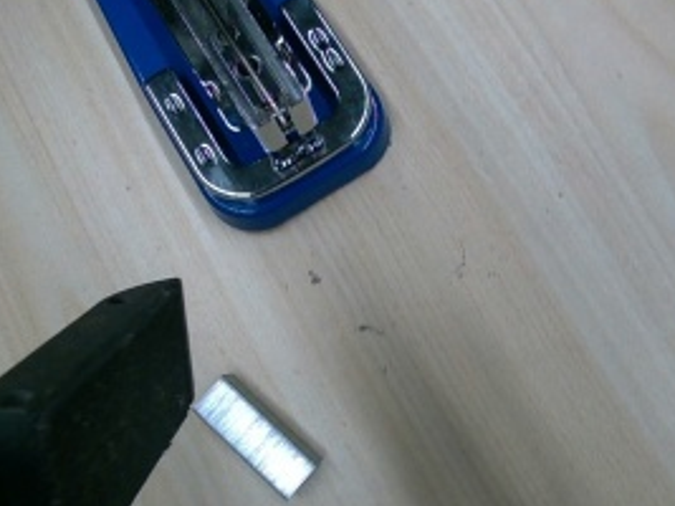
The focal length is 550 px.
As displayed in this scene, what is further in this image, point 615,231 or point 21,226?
point 21,226

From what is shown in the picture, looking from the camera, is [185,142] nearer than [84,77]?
Yes

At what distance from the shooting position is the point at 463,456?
0.146m

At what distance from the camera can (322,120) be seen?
0.500ft

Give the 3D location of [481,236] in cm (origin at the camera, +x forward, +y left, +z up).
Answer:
(15.5, -4.2, 0.5)

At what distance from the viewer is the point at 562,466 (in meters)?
0.142

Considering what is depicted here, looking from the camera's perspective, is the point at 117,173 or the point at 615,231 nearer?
the point at 615,231

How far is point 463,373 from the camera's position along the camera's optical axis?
0.492 ft

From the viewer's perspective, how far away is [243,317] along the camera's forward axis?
0.529 feet

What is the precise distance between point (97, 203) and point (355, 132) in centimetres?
8.2

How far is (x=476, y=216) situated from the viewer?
0.157 metres

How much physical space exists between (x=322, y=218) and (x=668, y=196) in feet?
0.330

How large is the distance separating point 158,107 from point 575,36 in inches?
4.85

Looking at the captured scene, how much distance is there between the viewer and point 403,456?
0.149 meters

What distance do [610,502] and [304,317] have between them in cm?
9.8

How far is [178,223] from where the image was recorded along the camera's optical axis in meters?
0.169

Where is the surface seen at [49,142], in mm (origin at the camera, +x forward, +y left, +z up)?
(179, 88, 34)

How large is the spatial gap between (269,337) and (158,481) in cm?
5.0

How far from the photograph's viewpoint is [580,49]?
0.160 meters

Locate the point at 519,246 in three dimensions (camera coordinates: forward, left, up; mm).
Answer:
(153, -52, 2)

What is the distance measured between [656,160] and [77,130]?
6.88 inches
